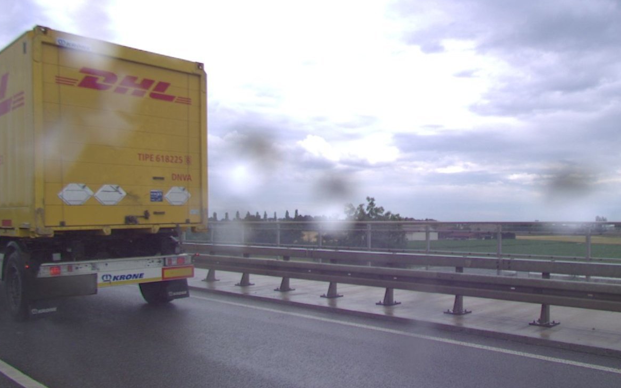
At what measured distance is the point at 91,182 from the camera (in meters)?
5.99

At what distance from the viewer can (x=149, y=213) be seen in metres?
6.36

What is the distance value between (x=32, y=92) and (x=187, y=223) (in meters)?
2.84

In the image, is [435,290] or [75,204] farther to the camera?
[435,290]

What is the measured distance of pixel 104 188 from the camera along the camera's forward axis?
5934 mm

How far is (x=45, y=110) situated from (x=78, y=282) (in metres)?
2.29

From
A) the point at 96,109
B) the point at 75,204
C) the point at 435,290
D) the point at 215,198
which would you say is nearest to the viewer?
the point at 96,109

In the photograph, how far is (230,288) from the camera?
7.34 metres

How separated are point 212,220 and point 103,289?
147 cm

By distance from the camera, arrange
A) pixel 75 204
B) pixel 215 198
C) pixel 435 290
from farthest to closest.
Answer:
pixel 435 290 > pixel 215 198 > pixel 75 204

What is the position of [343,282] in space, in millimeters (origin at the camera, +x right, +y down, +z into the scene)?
(566, 1436, 8807)

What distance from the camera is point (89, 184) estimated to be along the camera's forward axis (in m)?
6.05

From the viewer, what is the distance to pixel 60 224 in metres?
6.65

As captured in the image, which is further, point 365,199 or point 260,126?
point 365,199

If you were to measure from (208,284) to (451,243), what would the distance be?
11748mm

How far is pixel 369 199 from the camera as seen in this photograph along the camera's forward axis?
51929 millimetres

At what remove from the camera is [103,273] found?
251 inches

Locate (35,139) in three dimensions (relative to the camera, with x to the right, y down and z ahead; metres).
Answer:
(-3.52, -0.67, 7.38)

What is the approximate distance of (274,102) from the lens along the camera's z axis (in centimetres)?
765

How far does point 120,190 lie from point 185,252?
126 centimetres

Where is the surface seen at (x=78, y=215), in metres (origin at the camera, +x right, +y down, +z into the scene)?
(-2.57, 0.25, 6.28)

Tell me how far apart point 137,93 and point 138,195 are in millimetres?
1107

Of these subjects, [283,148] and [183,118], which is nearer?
[183,118]
